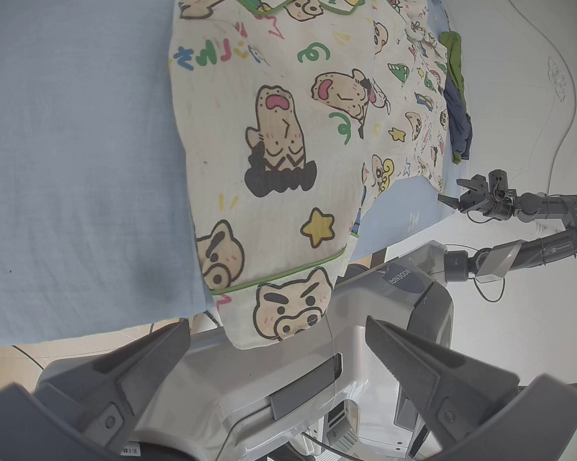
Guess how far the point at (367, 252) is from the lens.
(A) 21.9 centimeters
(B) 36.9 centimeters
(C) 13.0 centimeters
A
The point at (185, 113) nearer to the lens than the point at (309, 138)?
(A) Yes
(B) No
A
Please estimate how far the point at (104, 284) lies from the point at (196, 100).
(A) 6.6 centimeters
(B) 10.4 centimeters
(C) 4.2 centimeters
B
